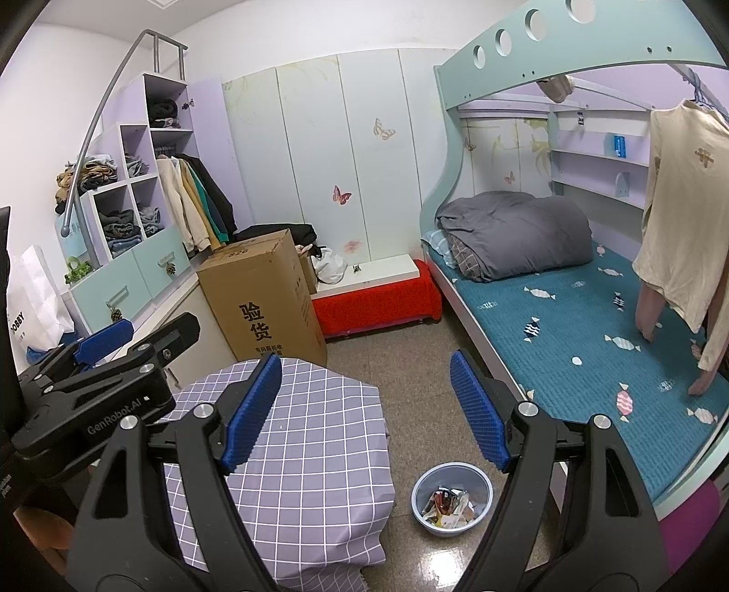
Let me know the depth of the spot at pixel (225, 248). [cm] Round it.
138 cm
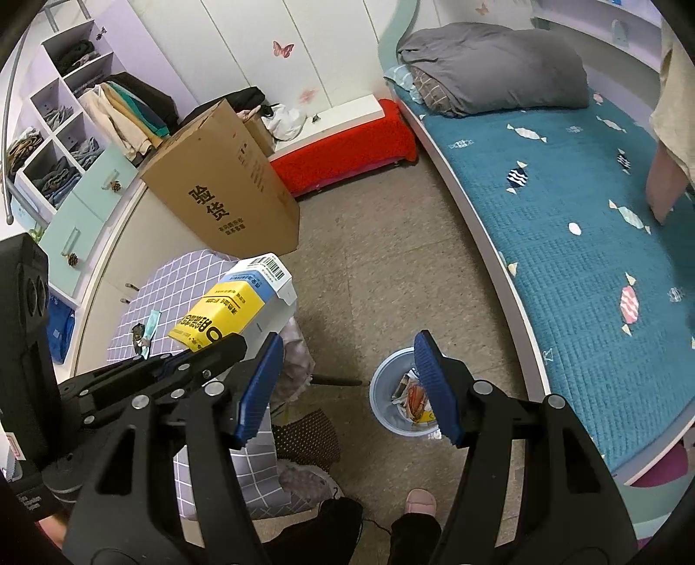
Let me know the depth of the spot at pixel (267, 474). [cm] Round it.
27 cm
